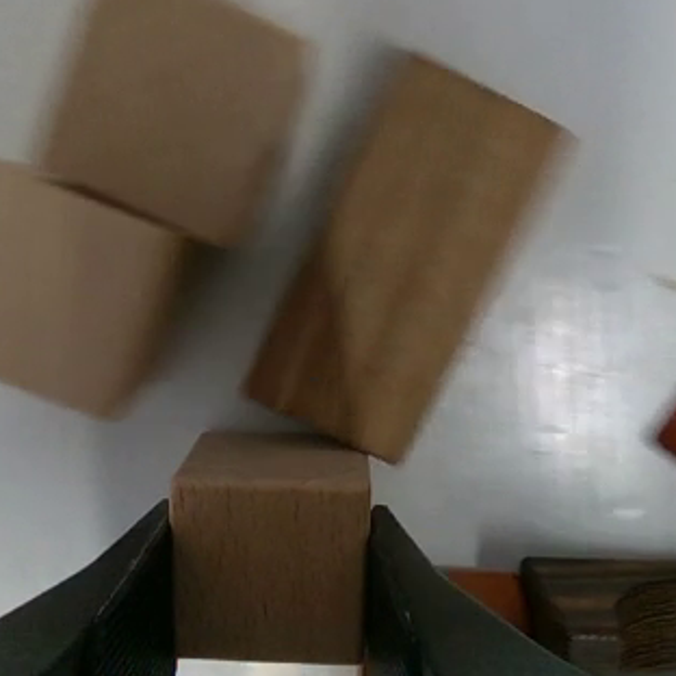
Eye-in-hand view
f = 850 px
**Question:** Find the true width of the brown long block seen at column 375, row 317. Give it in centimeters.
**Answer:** 2.7 centimeters or so.

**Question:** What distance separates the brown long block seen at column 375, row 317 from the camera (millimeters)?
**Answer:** Approximately 137 millimeters.

